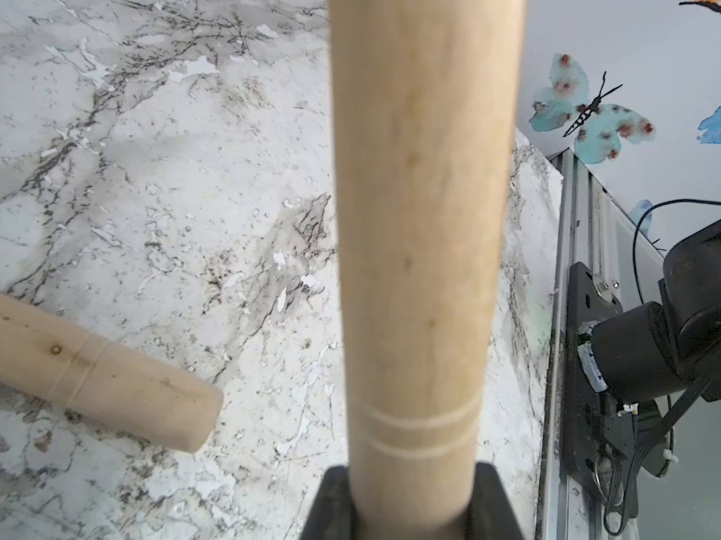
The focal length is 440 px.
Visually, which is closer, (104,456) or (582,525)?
(104,456)

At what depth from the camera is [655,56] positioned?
460mm

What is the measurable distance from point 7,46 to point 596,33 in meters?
0.52

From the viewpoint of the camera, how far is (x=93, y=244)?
0.19 meters

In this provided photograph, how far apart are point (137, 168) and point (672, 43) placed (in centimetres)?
53.7

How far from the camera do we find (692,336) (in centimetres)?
26.9

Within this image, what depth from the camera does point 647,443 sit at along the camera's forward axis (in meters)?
0.31

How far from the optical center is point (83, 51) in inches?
8.84

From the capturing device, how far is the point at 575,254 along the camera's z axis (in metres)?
0.44

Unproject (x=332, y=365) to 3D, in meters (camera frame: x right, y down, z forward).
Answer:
(-0.013, 0.045, 0.232)

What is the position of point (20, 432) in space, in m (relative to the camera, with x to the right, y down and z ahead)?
(-0.109, 0.048, 0.157)

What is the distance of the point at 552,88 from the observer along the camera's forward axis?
1.700 ft

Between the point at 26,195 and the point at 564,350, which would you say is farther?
the point at 564,350

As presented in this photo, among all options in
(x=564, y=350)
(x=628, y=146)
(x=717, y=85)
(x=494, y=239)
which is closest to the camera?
(x=494, y=239)

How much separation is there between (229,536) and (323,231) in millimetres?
147

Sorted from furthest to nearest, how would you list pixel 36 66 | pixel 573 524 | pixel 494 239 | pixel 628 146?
pixel 628 146, pixel 573 524, pixel 36 66, pixel 494 239

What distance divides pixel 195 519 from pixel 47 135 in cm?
16.0

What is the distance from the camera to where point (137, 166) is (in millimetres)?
216

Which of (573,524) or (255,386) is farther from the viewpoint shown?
(573,524)

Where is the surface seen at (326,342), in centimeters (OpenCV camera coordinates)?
(-1.6, 3.4, 23.6)

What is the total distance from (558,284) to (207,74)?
32.6cm

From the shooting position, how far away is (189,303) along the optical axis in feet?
0.67

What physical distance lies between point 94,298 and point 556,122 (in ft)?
1.76
